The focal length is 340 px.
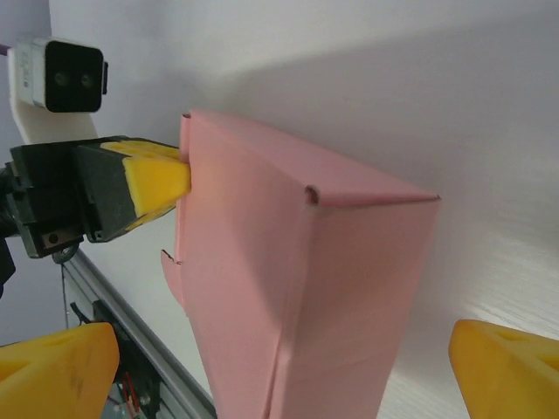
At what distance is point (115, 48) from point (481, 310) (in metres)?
0.401

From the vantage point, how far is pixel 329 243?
0.088 meters

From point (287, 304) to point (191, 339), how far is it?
0.253 meters

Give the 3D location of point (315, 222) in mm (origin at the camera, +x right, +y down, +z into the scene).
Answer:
(8, 3, 84)

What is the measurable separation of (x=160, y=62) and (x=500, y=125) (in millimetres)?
269

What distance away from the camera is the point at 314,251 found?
8.7 cm

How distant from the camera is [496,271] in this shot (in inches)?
4.97

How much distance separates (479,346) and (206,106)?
0.738ft

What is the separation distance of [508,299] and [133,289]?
39.1 centimetres

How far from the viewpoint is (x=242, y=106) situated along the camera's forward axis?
22.0 cm

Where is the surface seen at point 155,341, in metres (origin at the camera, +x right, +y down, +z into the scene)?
(-0.143, 0.151, 0.384)

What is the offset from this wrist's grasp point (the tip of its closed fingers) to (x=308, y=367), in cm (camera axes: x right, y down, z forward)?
(0.7, 1.1, 0.7)

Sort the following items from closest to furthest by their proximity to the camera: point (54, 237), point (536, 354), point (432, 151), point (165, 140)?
point (536, 354)
point (432, 151)
point (54, 237)
point (165, 140)

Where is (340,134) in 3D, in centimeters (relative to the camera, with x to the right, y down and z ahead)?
(2.9, -3.7, 16.9)

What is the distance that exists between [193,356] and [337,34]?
0.288 metres

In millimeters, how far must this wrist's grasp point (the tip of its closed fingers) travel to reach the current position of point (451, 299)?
83

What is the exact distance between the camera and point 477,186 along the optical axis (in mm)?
127

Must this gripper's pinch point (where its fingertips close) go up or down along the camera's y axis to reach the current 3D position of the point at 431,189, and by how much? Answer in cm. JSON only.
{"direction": "up", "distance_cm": 4.3}

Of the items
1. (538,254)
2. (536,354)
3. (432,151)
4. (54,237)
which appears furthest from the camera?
(54,237)

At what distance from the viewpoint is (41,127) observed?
208 mm

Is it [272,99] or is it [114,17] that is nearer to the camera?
[272,99]

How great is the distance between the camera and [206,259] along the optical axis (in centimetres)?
15.9

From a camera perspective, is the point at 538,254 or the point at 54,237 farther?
the point at 54,237

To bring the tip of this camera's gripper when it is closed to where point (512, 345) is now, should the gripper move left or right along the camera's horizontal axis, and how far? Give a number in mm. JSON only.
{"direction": "right", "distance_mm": 50}

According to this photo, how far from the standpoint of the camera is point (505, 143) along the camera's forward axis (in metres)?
0.119

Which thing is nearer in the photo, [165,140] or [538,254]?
[538,254]

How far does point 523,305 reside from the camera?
0.121 meters
